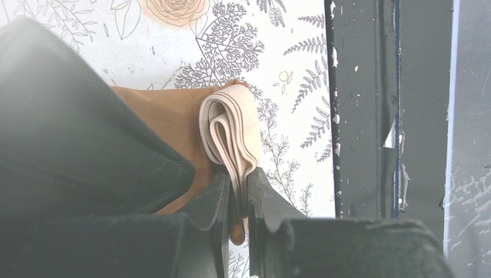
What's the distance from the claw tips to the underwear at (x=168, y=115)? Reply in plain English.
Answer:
Straight-line range from the fingertips to the underwear at (x=168, y=115): 5.4 cm.
